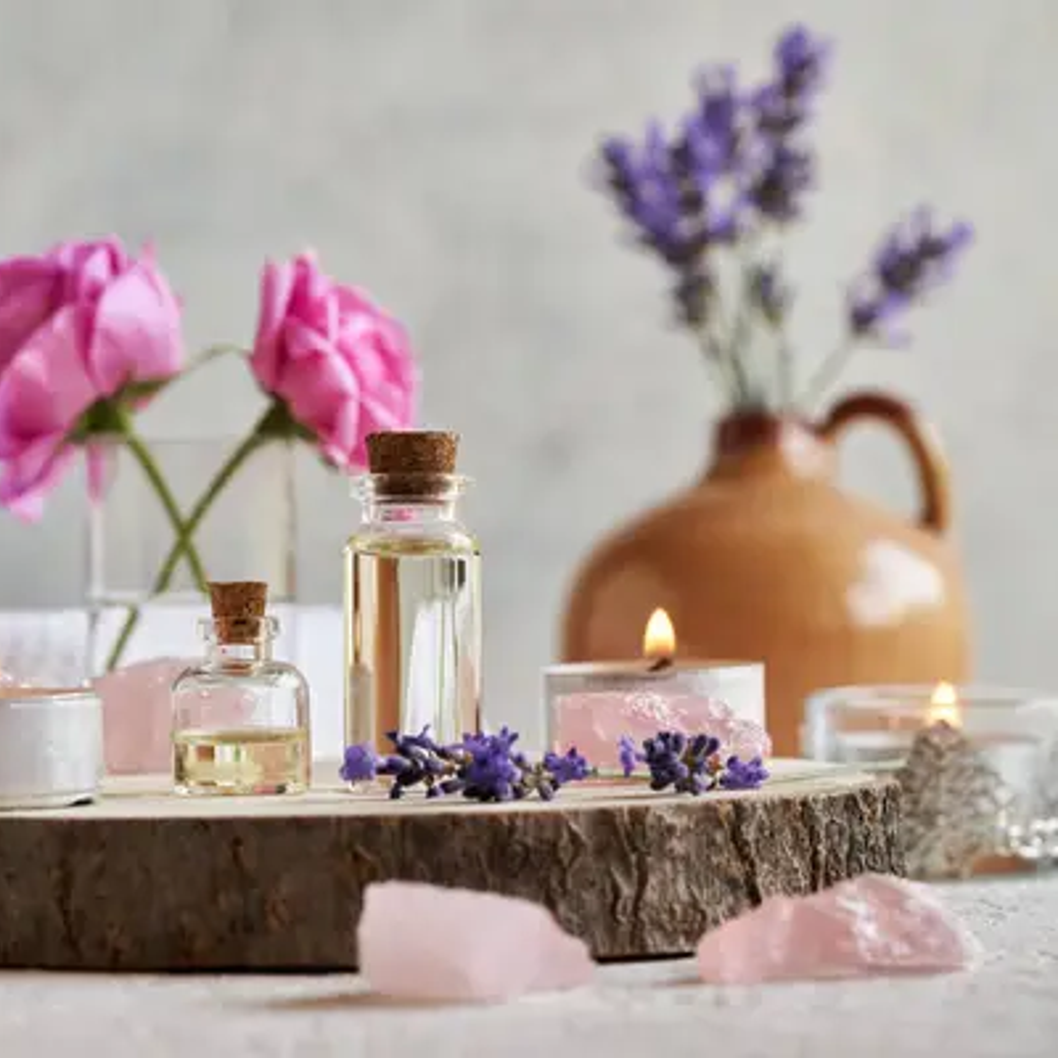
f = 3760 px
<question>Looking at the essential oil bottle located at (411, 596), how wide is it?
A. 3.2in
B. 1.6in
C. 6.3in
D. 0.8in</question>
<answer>D.</answer>
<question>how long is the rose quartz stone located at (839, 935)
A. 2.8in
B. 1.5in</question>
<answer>B.</answer>
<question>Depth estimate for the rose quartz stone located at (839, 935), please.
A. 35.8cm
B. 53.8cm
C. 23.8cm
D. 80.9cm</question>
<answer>B.</answer>
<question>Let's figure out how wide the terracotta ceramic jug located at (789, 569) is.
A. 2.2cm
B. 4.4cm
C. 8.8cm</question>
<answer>C.</answer>
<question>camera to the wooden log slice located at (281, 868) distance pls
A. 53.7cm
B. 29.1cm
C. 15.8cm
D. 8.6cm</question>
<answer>A.</answer>
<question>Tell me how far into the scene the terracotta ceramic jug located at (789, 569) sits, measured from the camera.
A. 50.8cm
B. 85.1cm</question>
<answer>B.</answer>
